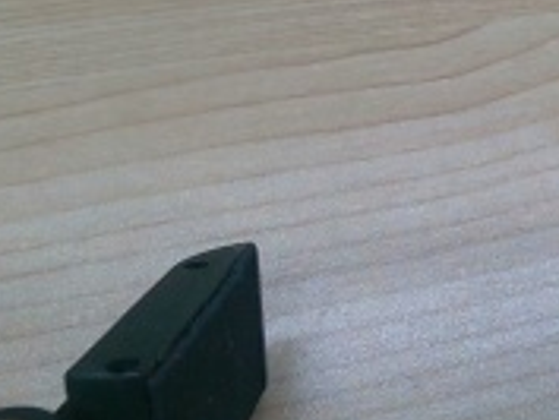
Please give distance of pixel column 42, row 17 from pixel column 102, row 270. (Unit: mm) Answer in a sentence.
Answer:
The actual distance between pixel column 42, row 17 and pixel column 102, row 270 is close to 65 mm.
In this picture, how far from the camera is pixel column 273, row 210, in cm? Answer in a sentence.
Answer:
Measured from the camera, pixel column 273, row 210 is 12.9 cm away.
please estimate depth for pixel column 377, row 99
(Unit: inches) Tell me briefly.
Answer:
Pixel column 377, row 99 sits 5.5 in from the camera.
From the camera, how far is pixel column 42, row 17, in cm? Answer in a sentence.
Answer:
The distance between the lens and pixel column 42, row 17 is 16.3 cm.
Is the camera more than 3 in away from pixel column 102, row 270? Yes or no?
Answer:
Yes
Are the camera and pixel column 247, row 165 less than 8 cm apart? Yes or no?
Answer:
No
